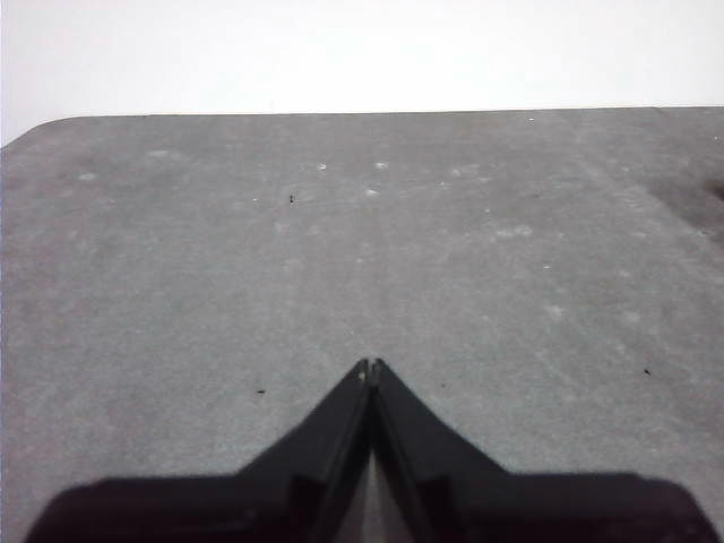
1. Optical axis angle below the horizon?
34 degrees
